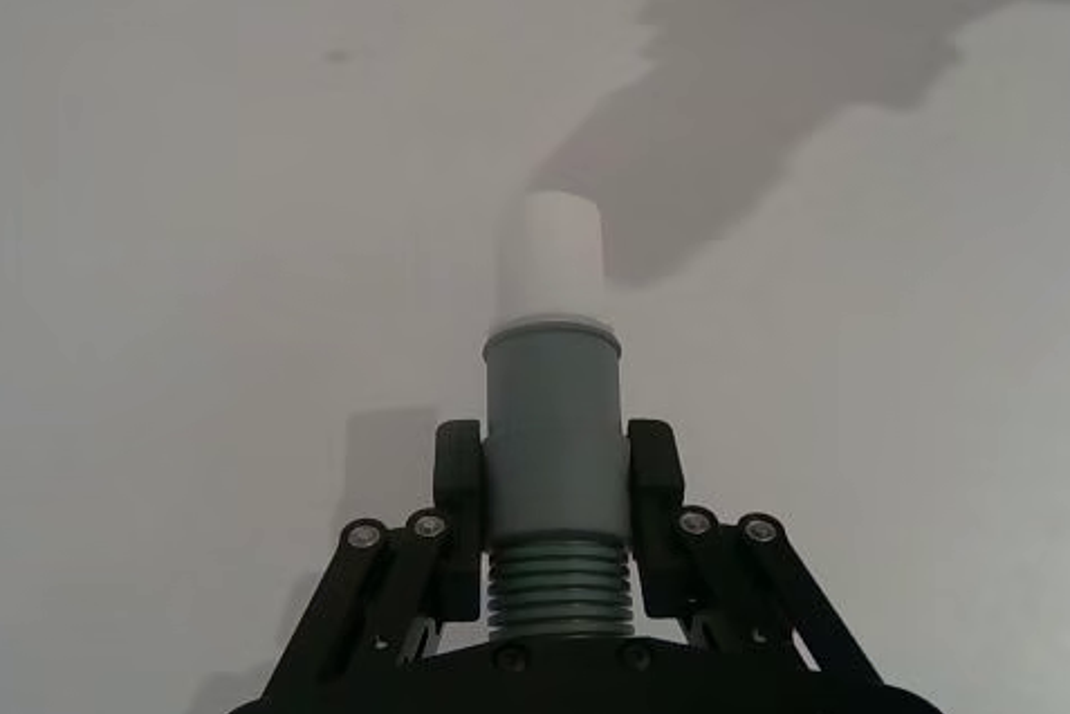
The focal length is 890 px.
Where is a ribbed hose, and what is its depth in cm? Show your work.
Location: (552, 584)
Edges: (489, 589), (628, 587)
Apparent size = sqrt((628 - 489)^2 + (589 - 587)^2) = 139 px
Actual size: about 2.2 cm
Distance = focal length * actual size / apparent size = 890 * 2.2 / 139 = 14.1 cm
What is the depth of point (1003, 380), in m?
0.246
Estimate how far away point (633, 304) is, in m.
0.258
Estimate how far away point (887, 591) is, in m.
0.221
